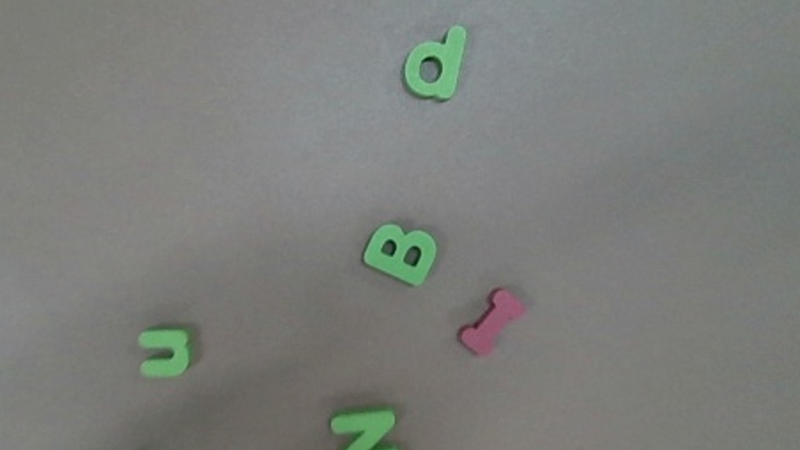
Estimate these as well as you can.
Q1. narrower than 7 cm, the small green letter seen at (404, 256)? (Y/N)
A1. Y.

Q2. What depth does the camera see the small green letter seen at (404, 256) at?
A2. 33.0 cm.

